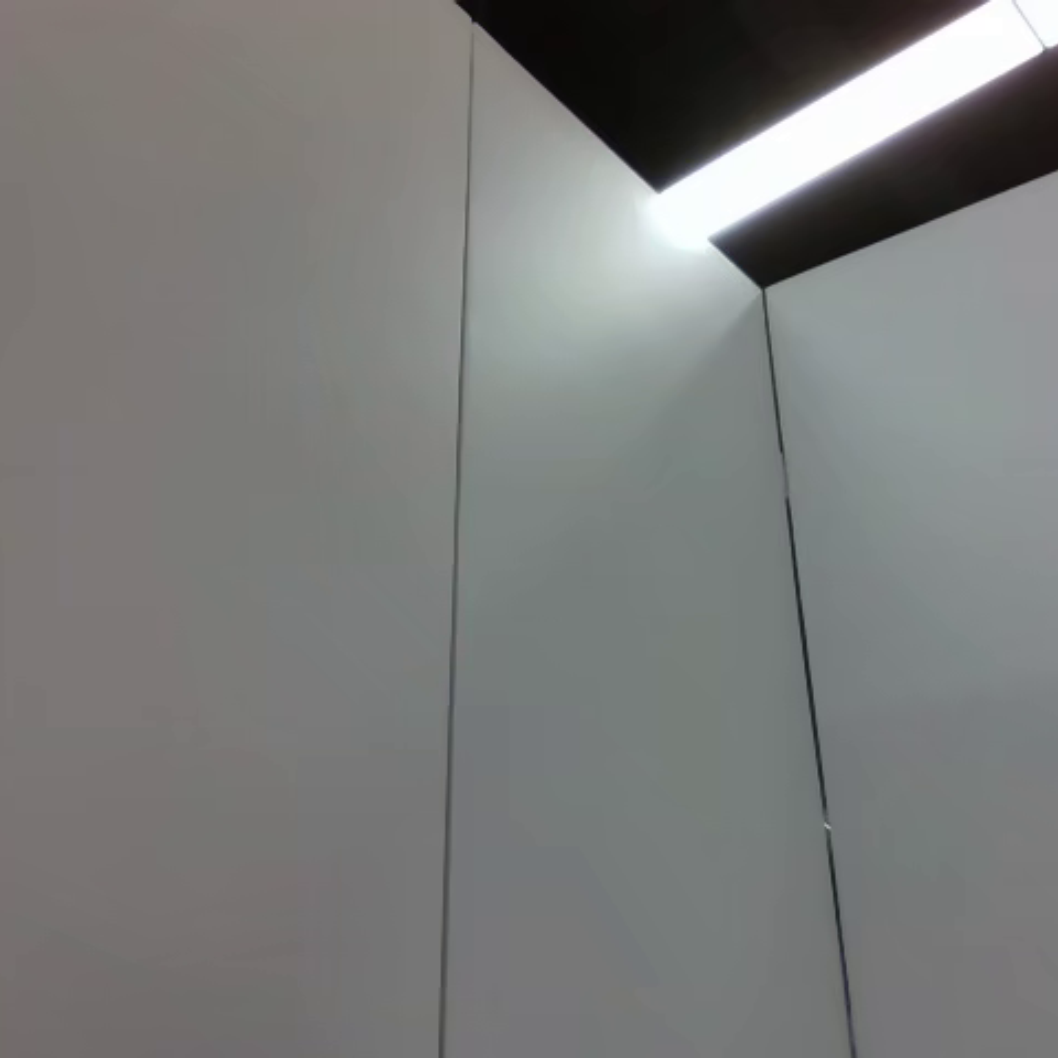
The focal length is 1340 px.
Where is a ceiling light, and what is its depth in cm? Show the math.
Location: (836, 122)
Edge pixels: (830, 96), (861, 152)
Size in pixels = √((861 - 830)² + (152 - 96)²) = 64 px
Physical size ≈ 12.3 cm
Depth = focal length × physical size / size in pixels = 1340 × 12.3 / 64 = 257.5 cm
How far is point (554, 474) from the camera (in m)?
0.838
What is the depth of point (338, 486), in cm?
67.7
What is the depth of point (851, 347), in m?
1.142
